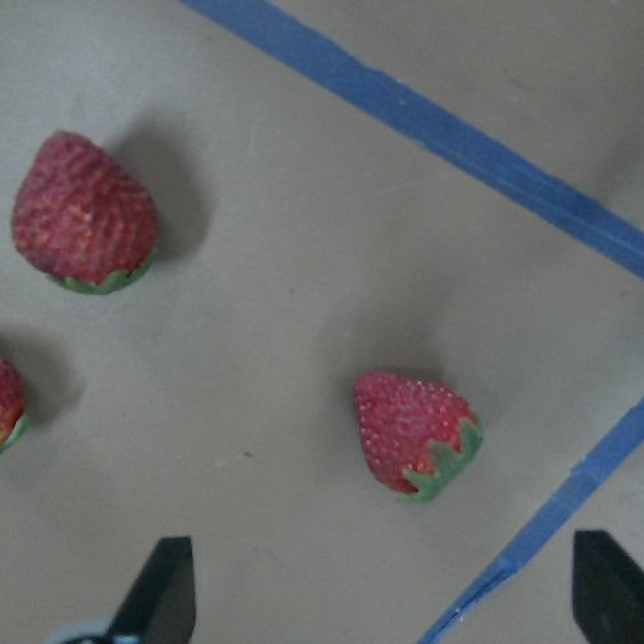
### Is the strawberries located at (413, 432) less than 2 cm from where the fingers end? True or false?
False.

